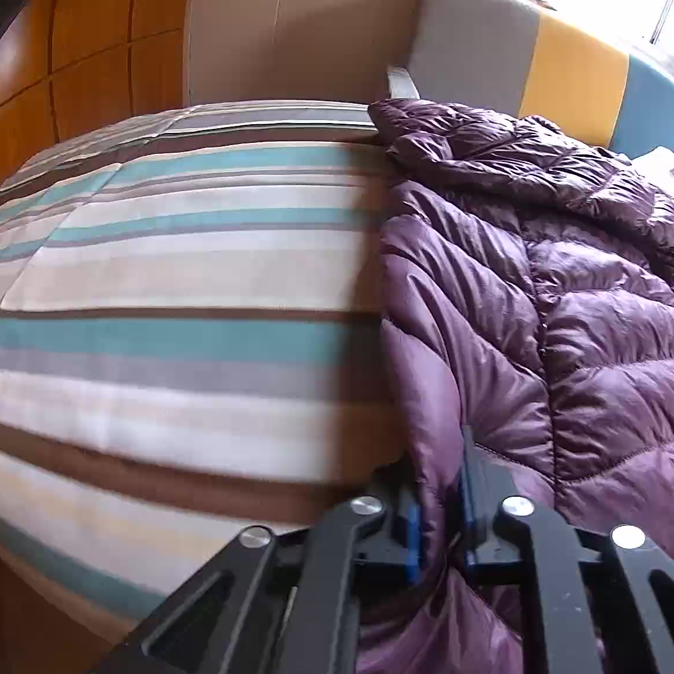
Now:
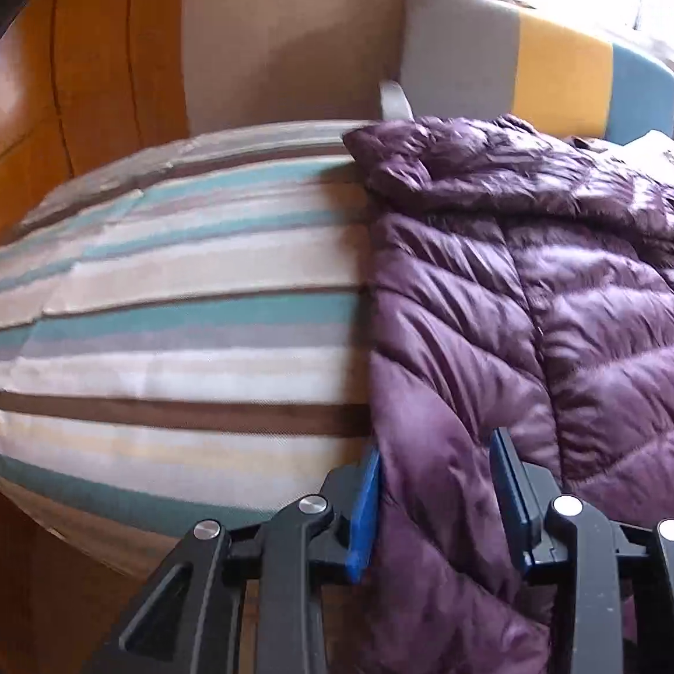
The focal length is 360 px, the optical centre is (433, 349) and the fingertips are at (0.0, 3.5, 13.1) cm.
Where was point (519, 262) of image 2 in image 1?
[532, 253]
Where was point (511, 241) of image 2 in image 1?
[526, 232]
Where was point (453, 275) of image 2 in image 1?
[466, 254]
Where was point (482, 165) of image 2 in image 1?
[506, 152]
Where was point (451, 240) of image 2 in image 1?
[468, 219]
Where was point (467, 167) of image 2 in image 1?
[490, 152]
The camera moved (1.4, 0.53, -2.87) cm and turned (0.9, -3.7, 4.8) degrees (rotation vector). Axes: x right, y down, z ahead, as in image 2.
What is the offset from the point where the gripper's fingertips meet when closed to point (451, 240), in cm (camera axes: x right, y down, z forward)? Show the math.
Match in image 1: (468, 219)
Lens distortion: small
Corrected for the turn = (468, 219) rotated by (-0.9, 3.7, -4.8) degrees = (481, 221)
Shift in x = 481 - 451 = 30 px
Pixels from centre = 481 - 433 = 48 px
Depth = (focal length × move right - pixels from centre × move ahead) / shift = (360 × 1.4 - 48 × (-2.87)) / 30 = (504 - (-137.76)) / 30 = 641.76 / 30 = 21.4 cm
Right of the camera ≈ 1.1 cm
Down from the camera ≈ -6.7 cm
Offset = (right, down, depth) - fingertips = (1.1, -6.7, 21.4) - (0.0, 3.5, 13.1) = (1.1, -10.2, 8.3) cm
Would the fingertips close on that exact spot? no
